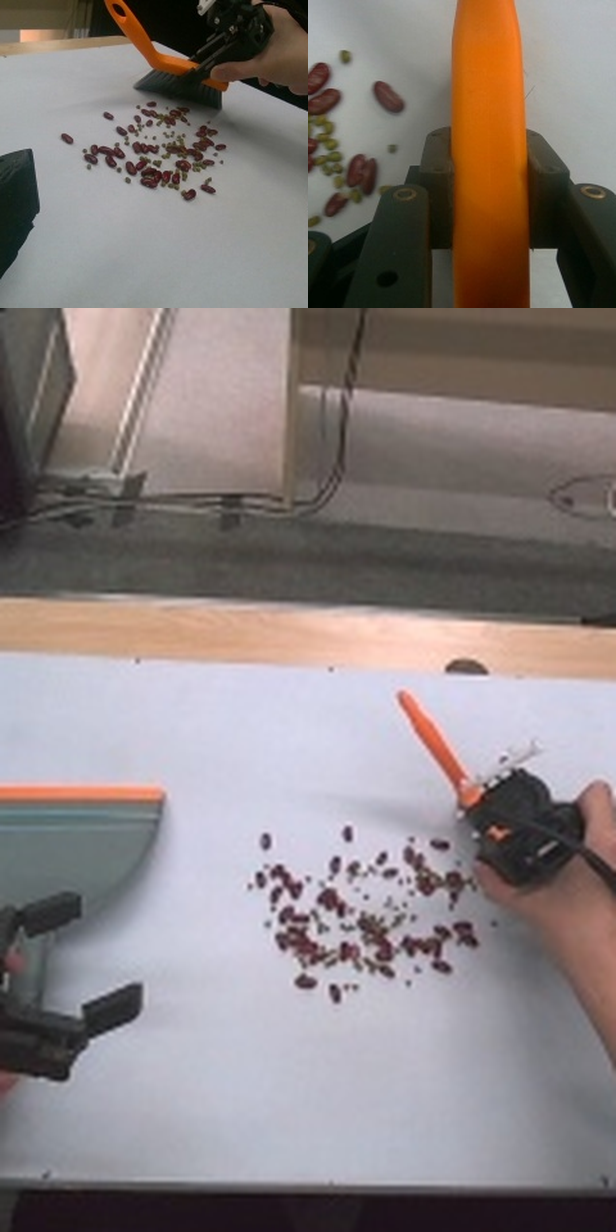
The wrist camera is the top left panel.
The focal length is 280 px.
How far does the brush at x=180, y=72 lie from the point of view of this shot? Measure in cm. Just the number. 39.3
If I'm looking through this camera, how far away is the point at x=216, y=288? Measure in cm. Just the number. 19.7
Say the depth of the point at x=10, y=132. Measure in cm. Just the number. 27.2
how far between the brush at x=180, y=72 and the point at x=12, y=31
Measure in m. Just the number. 1.445
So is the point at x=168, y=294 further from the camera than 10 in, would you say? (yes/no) no
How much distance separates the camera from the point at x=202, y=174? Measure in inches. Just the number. 11.9
